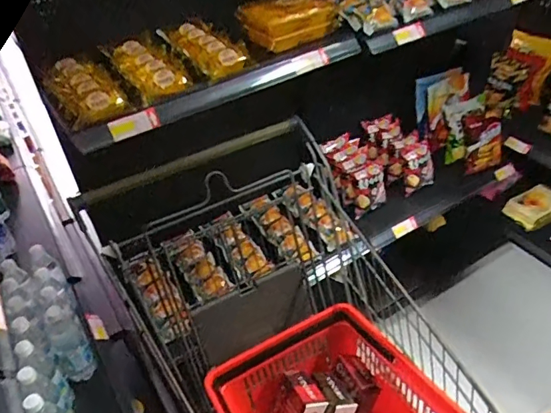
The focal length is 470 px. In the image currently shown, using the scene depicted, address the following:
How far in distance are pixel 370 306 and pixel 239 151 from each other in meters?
0.438

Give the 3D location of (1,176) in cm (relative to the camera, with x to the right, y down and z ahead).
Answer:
(-84.8, -9.2, 146.2)

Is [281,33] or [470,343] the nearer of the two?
[281,33]

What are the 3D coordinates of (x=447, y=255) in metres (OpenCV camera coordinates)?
(0.594, 0.169, 1.629)

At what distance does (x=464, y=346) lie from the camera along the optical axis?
1.819 m

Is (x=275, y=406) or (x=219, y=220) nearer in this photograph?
(x=275, y=406)

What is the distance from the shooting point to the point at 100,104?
0.827 metres

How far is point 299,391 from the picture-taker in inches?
33.73

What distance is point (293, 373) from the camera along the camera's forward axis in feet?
2.929

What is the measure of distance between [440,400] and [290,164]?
0.548 m

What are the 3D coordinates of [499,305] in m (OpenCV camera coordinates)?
(0.821, 0.362, 1.731)

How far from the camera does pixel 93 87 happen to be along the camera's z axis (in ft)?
2.783

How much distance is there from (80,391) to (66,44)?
2.416 feet

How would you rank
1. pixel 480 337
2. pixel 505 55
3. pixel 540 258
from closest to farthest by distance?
pixel 505 55
pixel 540 258
pixel 480 337

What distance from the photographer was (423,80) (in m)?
1.305

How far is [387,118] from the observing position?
1368 millimetres

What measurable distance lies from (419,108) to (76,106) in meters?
0.918

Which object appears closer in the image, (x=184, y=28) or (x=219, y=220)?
(x=184, y=28)

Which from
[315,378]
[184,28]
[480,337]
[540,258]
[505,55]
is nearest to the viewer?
[315,378]

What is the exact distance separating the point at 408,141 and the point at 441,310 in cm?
71.1

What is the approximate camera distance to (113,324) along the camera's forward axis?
4.167 feet

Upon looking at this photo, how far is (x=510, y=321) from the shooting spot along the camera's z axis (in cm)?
176.2

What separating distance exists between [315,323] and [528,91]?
977 mm
